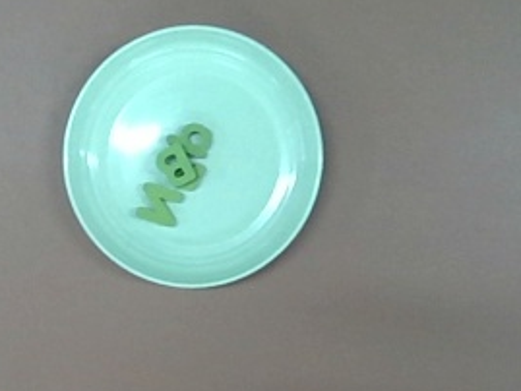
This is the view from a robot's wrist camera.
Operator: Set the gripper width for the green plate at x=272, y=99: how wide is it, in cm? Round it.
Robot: 20 centimeters
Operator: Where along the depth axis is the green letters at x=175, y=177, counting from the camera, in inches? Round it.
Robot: 23 inches
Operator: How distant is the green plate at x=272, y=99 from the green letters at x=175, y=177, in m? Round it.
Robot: 0.10 meters
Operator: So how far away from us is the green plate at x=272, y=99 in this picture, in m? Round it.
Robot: 0.58 meters
